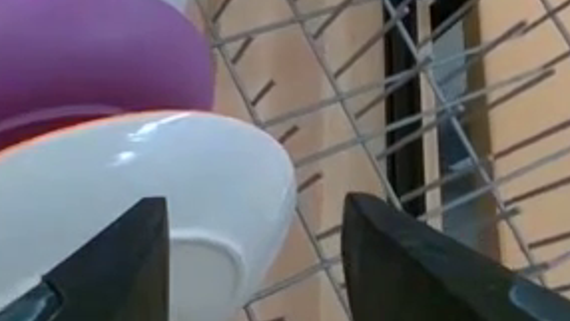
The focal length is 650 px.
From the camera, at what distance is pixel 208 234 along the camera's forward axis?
22.8 cm

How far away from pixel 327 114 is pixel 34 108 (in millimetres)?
314

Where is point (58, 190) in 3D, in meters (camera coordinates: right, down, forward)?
(-0.066, 0.009, 0.182)

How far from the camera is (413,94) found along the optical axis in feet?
1.73

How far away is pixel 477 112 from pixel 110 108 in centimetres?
38.7

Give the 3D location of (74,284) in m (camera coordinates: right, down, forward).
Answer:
(-0.024, 0.014, 0.071)

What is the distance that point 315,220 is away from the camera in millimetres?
464

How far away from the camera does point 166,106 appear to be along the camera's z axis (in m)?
0.24

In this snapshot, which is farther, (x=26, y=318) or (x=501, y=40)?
(x=501, y=40)

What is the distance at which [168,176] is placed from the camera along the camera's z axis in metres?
0.20

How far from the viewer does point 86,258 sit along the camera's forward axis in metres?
0.08

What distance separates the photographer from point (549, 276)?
516 millimetres

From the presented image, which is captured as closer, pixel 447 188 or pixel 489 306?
pixel 489 306

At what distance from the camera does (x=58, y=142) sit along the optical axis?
0.595 feet

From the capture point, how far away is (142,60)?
23.0cm

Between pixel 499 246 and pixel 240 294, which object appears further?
pixel 499 246

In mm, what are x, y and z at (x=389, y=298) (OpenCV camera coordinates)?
(14, 18, 91)

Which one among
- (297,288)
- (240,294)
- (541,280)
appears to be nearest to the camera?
(240,294)

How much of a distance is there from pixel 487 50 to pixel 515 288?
0.52m

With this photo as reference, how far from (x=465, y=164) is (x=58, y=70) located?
1.258ft

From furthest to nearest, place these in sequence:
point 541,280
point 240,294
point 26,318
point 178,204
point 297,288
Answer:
point 541,280 → point 297,288 → point 240,294 → point 178,204 → point 26,318

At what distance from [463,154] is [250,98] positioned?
0.17 meters

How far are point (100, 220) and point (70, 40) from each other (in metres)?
0.06
